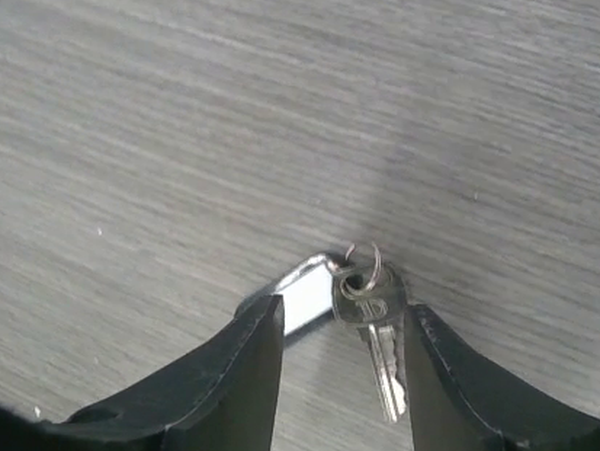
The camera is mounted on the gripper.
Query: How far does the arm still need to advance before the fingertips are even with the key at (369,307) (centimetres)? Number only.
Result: 2.3
